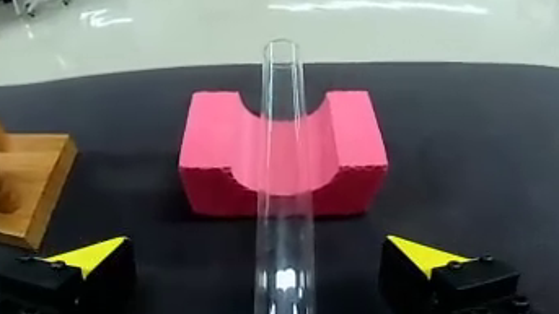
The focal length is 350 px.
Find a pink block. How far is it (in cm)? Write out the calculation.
Position in the image: (344, 173)
Endpoints: (181, 153), (385, 153)
Size in the image = 385 - 181 = 204 px
True size ≈ 7.8 cm
Distance = focal length · true size / size in the image = 350 · 7.8 / 204 = 13.4 cm
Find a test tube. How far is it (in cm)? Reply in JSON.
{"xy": [282, 313], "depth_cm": 10.9}
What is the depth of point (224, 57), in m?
1.76
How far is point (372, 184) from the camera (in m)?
0.13
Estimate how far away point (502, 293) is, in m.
0.06
